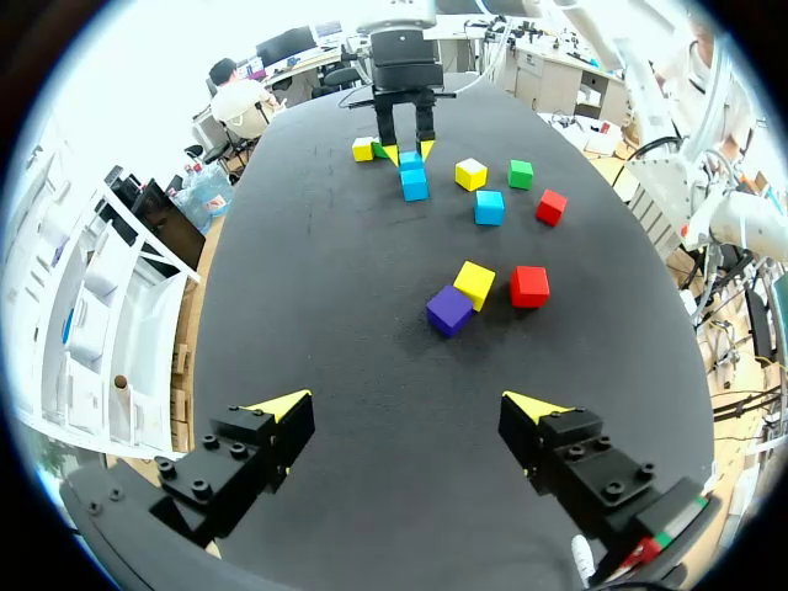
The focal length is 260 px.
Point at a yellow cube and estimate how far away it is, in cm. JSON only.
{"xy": [474, 280], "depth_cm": 22.6}
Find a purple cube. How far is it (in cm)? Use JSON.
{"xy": [450, 308], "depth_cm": 21.8}
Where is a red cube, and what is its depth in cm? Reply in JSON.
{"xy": [530, 286], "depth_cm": 21.8}
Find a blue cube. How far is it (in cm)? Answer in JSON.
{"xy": [490, 208], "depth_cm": 26.7}
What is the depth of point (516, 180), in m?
0.30
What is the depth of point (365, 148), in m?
0.36
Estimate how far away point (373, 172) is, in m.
0.36
